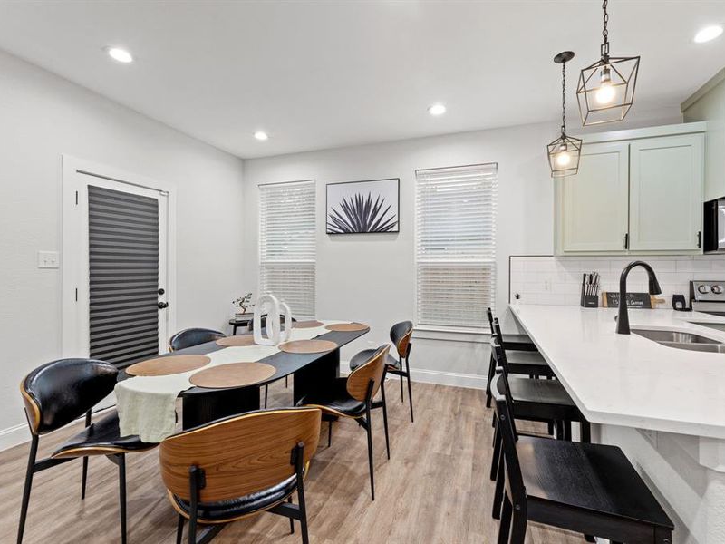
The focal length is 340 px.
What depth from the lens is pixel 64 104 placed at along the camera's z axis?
2.89 metres

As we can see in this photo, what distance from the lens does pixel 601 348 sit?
1484mm

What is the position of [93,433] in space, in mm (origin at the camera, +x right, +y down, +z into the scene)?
(-1307, 791, 1736)

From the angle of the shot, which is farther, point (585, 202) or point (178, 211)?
point (178, 211)

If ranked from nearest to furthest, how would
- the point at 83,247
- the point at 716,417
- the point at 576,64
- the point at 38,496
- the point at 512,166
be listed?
the point at 716,417
the point at 38,496
the point at 576,64
the point at 83,247
the point at 512,166

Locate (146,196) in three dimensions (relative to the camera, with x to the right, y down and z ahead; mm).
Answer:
(-2147, -758, 3524)

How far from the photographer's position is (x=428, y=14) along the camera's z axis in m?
2.02

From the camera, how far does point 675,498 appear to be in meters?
0.93

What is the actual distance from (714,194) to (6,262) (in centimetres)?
538

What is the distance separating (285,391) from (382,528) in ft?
6.90

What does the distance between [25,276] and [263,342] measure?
189 cm

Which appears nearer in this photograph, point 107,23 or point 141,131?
point 107,23

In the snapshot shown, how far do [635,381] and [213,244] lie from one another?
4.30 m

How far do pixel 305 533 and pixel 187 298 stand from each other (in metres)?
3.28

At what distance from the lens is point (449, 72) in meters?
2.62

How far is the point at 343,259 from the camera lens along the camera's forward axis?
14.0 feet

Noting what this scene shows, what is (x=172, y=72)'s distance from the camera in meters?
2.72

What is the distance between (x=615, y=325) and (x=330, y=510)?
2053 mm

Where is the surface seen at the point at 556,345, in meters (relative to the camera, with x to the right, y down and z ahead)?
(0.92, 0.35, 1.56)

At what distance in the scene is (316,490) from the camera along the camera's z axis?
2011 millimetres

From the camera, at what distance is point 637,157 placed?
2.87 m

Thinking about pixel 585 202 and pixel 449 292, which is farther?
pixel 449 292

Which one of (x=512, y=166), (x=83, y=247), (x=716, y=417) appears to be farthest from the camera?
(x=512, y=166)
